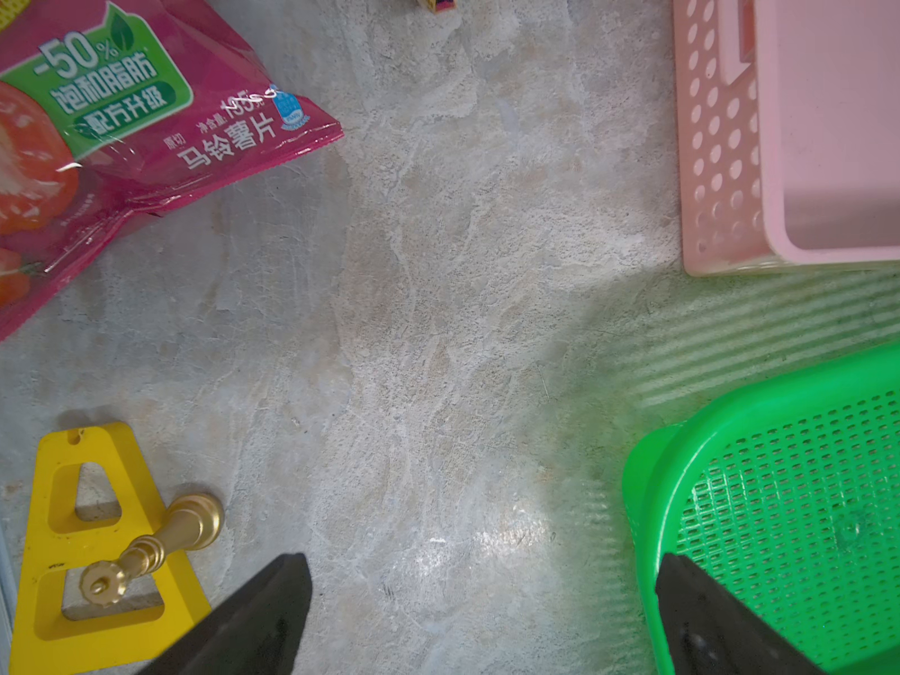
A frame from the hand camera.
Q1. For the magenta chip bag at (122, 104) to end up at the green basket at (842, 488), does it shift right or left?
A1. right

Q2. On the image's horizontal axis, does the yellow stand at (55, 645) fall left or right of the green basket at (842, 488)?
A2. left

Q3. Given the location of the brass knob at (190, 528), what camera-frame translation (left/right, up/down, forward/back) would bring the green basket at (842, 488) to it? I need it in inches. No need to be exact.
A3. left: 15 in, down: 0 in and back: 2 in

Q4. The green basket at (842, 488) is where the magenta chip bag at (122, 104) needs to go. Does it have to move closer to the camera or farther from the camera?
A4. farther

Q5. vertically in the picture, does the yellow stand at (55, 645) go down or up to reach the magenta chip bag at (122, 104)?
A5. up

